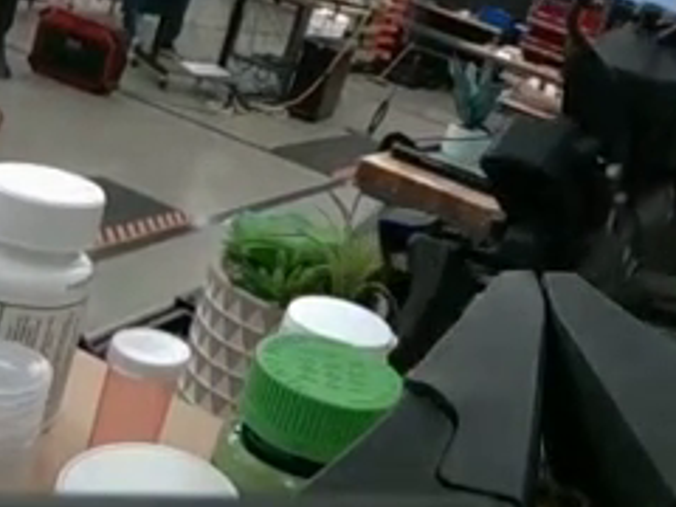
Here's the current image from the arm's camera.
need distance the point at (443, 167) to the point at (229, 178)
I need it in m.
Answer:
2.66 m
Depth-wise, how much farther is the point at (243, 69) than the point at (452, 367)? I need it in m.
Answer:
5.86 m
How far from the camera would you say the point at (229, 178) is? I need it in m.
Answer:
4.50 m
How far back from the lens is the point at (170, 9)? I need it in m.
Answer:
5.70 m
